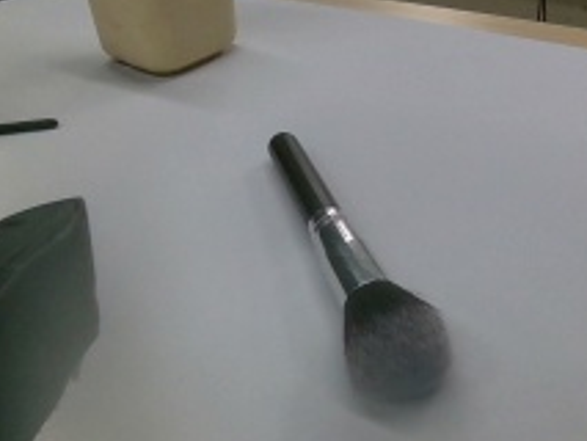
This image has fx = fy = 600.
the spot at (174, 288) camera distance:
9.6in.
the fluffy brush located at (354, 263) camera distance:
8.7in.
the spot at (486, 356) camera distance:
8.0in.
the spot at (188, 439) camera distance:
7.5in.
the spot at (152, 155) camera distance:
13.0in.
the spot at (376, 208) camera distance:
10.8in.
